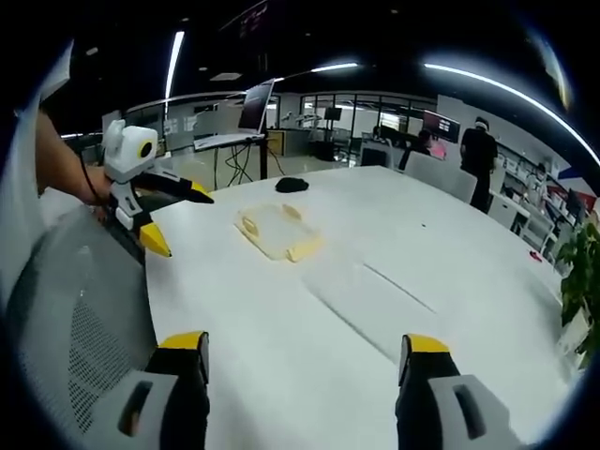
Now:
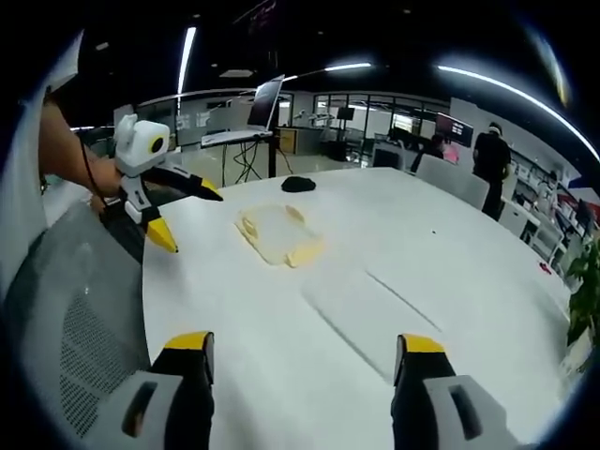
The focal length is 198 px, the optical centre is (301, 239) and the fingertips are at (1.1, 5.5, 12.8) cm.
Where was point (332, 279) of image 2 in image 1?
[332, 272]
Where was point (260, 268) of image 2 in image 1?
[261, 265]
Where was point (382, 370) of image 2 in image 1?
[389, 353]
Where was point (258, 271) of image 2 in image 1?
[260, 268]
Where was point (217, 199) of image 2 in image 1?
[208, 202]
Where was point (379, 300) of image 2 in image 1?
[379, 290]
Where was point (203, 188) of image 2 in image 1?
[194, 192]
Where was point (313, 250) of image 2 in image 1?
[312, 245]
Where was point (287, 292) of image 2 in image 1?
[289, 286]
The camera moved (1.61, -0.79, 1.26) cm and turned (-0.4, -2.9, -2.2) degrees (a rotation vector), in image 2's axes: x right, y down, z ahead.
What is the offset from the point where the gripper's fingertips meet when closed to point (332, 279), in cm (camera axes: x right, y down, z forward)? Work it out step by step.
In image 1: (332, 272)
Lens distortion: small
With the camera's turn undone = (332, 272) rotated by (0.4, 2.9, 2.2) degrees = (341, 272)
Shift in x = 341 - 332 = 9 px, too small to triangulate
Estimated depth ~ 27.8 cm
Right of the camera ~ 4.4 cm
Down from the camera ~ 5.8 cm
Offset = (right, down, depth) - fingertips = (4.4, 5.8, 27.8) - (1.1, 5.5, 12.8) = (3.3, 0.3, 15.0) cm
Between the fingers? no
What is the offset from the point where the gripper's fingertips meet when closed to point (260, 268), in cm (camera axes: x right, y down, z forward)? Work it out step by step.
In image 1: (261, 265)
Lens distortion: too large to triangulate
Estimated depth ~ 28.7 cm
Right of the camera ~ -6.2 cm
Down from the camera ~ 4.3 cm
Offset = (right, down, depth) - fingertips = (-6.2, 4.3, 28.7) - (1.1, 5.5, 12.8) = (-7.3, -1.2, 15.9) cm
Between the fingers? no
